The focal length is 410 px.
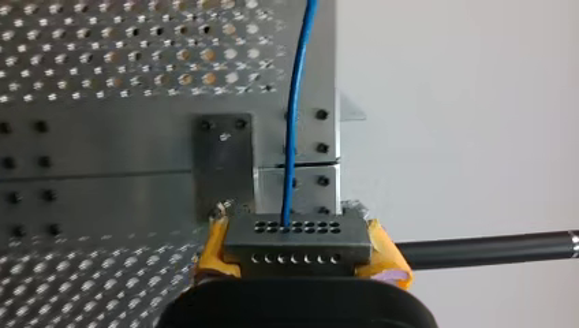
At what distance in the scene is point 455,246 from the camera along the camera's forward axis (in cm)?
43.4

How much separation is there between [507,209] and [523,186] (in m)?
0.029

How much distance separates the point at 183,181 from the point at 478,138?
291 millimetres

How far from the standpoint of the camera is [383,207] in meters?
0.423

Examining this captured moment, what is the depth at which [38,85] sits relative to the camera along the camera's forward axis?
352 millimetres

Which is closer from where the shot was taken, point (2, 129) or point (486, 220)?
point (2, 129)

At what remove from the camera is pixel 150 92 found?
1.168ft

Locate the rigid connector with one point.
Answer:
(298, 237)

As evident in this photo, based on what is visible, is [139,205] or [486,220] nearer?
[139,205]

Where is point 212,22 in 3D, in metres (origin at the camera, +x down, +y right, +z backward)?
(-0.130, -0.067, -0.350)

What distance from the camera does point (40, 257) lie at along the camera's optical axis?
1.217 feet

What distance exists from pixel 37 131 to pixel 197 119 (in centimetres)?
13.6

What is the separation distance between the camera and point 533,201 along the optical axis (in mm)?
431

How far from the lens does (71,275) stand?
37.6cm

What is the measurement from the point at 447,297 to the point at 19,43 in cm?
46.6

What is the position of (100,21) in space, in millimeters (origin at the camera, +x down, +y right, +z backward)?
(-129, -159, -345)

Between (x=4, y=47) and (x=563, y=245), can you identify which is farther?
(x=563, y=245)

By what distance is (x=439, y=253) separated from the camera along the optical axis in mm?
431
